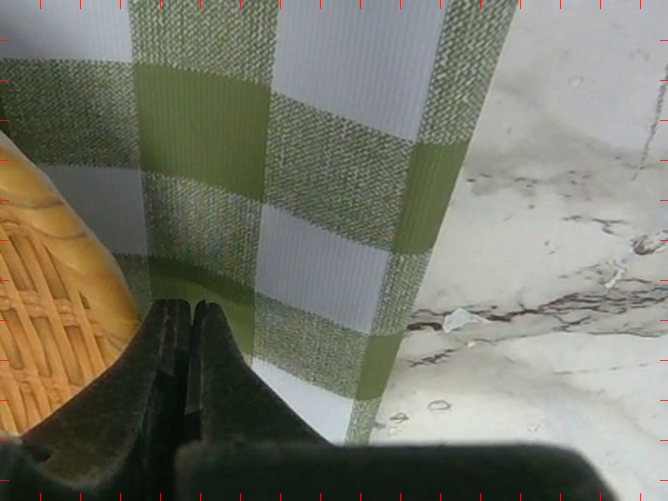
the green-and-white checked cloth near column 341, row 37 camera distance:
105 mm
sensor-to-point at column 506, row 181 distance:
145 mm
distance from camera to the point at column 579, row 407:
203 mm
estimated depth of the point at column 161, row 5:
111 mm
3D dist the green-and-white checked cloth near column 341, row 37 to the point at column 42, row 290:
82 mm
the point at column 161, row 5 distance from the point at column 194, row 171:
34 mm
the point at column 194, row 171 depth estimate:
134 mm
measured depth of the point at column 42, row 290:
142 mm
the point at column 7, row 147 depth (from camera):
110 mm
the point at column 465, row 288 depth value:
167 mm
